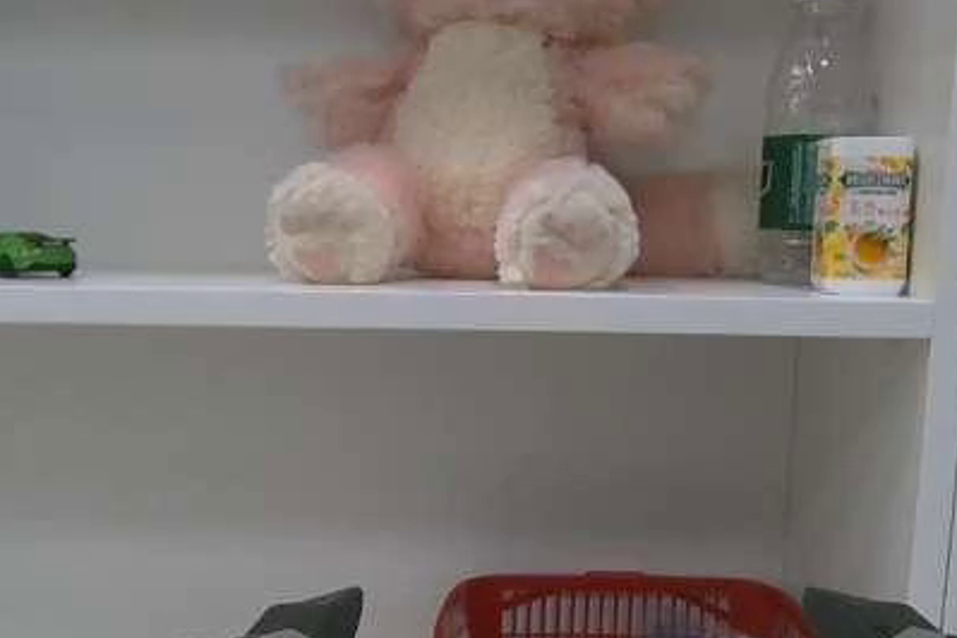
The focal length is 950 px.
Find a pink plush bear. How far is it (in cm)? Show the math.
Pixel: (466, 137)
Edge pixels: (301, 70), (702, 79)
Apparent span = √((702 − 301)² + (79 − 70)²) = 401 px
True span ≈ 24.0 cm
Distance = focal length × true span / apparent span = 950 × 24.0 / 401 = 56.9 cm
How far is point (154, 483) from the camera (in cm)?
72.6
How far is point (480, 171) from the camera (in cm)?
53.5
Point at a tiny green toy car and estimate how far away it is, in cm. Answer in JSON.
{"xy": [1, 255], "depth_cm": 50.9}
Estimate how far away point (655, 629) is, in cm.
72.3
